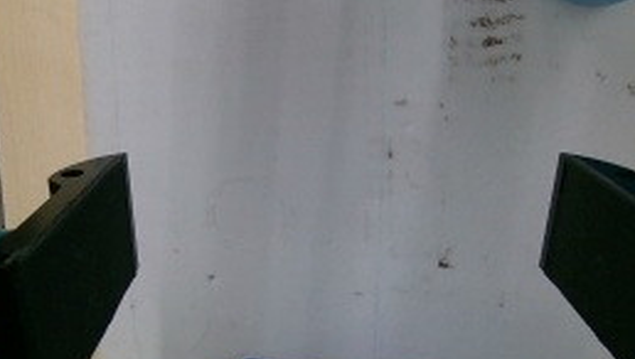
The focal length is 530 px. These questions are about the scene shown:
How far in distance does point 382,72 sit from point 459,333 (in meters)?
0.171

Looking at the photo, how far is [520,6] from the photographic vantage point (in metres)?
0.301

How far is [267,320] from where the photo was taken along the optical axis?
1.210 ft

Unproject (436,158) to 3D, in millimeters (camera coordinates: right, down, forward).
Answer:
(71, -13, 325)

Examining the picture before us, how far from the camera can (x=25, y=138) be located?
0.401m

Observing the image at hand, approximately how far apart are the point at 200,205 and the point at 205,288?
6.1 centimetres

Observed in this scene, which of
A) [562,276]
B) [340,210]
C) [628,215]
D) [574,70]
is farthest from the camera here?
[340,210]

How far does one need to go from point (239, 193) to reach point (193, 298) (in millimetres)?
88

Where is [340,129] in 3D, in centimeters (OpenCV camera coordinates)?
(1.4, -3.1, 33.3)

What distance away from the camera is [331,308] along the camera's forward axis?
35.8 centimetres

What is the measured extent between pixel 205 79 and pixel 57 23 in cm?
13.2

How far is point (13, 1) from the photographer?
1.250 ft

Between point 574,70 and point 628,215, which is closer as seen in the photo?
point 628,215

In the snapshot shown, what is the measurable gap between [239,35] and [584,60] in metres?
0.201

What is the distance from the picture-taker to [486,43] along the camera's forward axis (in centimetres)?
30.8

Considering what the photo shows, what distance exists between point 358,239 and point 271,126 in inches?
3.59

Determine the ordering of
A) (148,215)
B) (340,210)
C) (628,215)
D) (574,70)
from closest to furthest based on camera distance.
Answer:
(628,215) → (574,70) → (340,210) → (148,215)

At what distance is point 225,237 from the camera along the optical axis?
0.362 metres

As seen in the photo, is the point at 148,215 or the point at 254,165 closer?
the point at 254,165

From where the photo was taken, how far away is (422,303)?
34.5 cm

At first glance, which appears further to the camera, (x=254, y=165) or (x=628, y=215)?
(x=254, y=165)

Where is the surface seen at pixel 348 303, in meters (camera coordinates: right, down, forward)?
(0.020, 0.082, 0.355)

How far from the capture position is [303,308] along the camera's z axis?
361 mm
